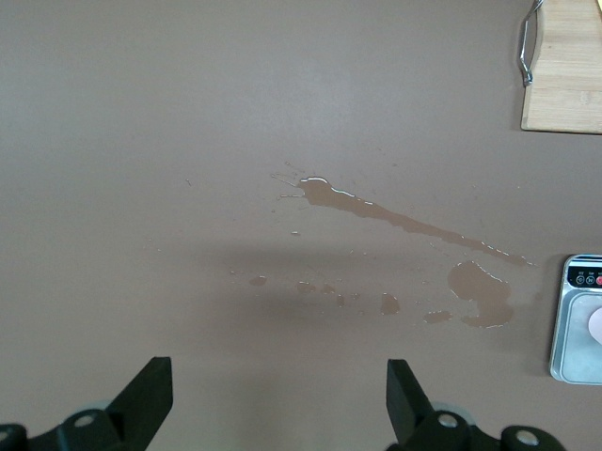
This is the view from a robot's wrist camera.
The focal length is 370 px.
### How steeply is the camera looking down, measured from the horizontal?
Approx. 81 degrees

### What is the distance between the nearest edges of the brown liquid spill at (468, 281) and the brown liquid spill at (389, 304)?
Approx. 8.2 centimeters

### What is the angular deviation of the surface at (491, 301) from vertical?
Approx. 90 degrees

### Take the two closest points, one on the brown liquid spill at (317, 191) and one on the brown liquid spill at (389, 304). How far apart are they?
Approx. 10.1 centimeters

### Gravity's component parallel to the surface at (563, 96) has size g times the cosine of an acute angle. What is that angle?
Approx. 88 degrees

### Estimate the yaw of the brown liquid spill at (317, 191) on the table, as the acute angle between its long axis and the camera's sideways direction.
Approx. 18 degrees

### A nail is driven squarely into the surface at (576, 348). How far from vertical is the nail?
Approx. 2 degrees

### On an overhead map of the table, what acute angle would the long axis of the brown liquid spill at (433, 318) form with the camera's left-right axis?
Approx. 9 degrees

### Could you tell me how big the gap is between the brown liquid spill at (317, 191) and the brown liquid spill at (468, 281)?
Approx. 1.7 centimeters

